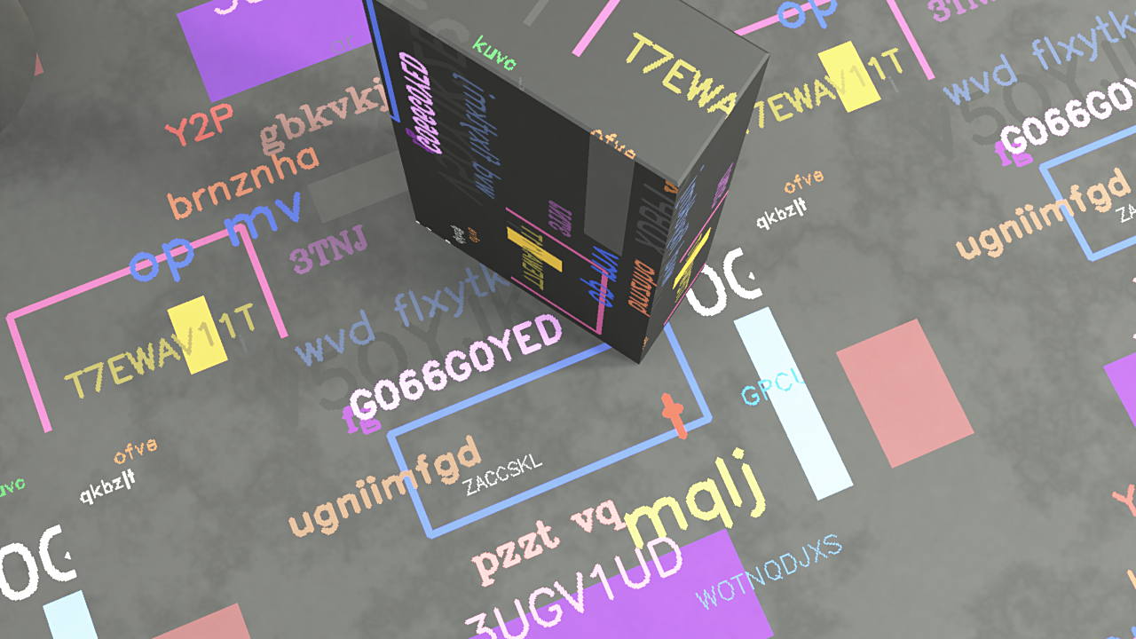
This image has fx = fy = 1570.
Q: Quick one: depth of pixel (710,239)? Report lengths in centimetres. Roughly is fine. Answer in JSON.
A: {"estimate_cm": 49}
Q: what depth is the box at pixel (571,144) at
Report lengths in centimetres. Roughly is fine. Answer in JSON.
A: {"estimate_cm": 38}
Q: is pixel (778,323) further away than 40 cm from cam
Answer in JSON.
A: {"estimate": true}
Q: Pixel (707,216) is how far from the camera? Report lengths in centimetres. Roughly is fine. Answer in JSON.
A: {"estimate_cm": 45}
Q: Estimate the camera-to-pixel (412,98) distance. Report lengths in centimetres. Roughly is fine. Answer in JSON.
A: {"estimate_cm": 42}
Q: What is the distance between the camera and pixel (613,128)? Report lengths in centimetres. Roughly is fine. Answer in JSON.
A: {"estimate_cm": 36}
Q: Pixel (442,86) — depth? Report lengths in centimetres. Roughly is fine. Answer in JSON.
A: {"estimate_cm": 40}
